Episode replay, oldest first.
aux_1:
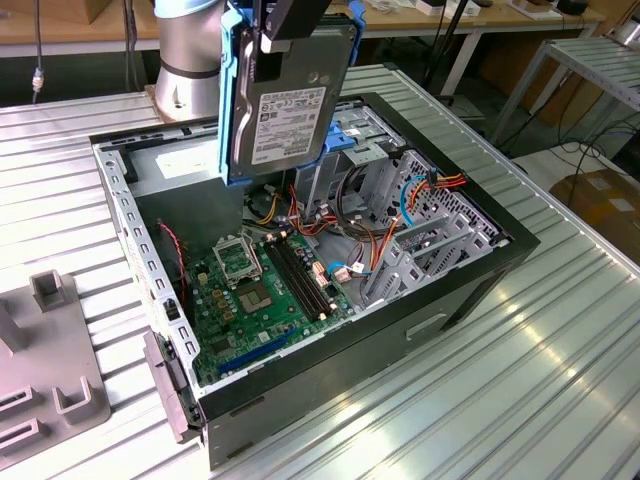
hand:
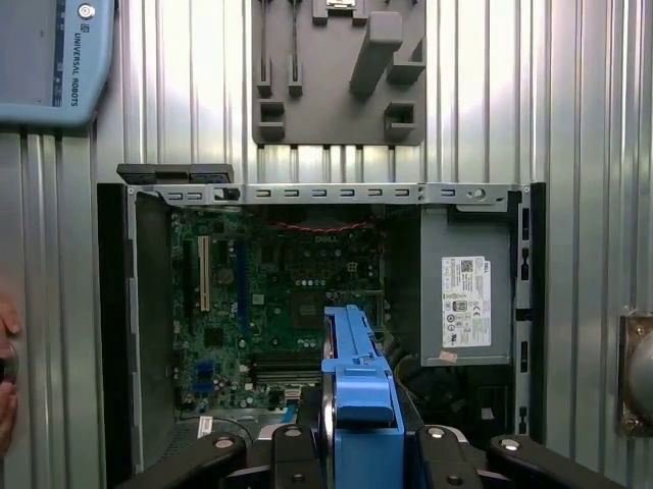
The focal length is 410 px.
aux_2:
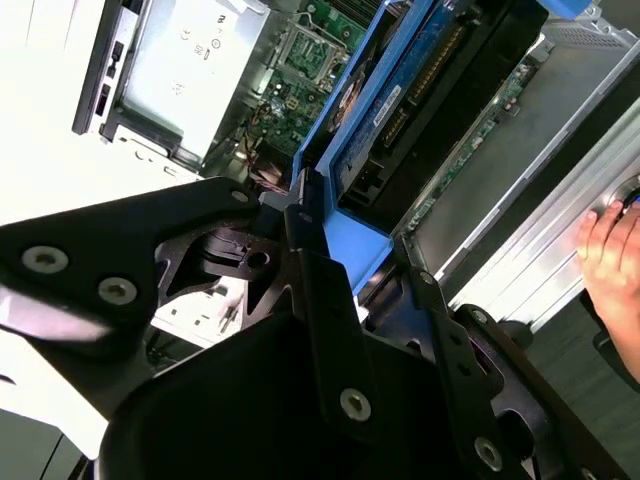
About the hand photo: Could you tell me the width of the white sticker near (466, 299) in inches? 1.6
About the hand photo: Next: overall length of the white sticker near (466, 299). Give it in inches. 3.0
